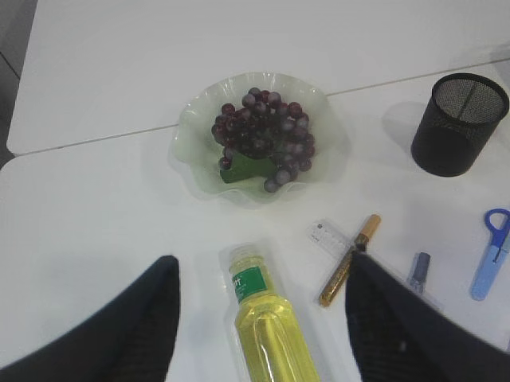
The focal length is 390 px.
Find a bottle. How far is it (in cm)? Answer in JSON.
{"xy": [276, 356], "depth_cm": 36.9}
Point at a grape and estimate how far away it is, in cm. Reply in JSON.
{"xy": [227, 109], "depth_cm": 53.4}
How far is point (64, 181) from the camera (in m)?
0.557
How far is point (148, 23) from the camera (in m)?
0.748
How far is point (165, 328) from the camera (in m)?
0.104
